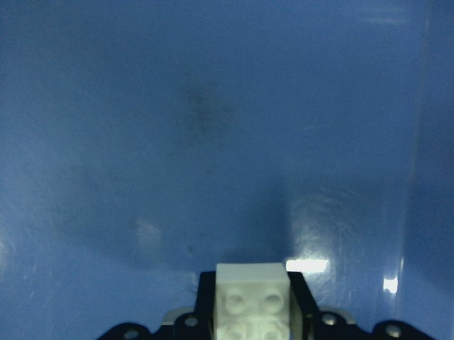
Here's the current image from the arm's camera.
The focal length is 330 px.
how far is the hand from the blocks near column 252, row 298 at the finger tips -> About 14 mm from the blocks near column 252, row 298.
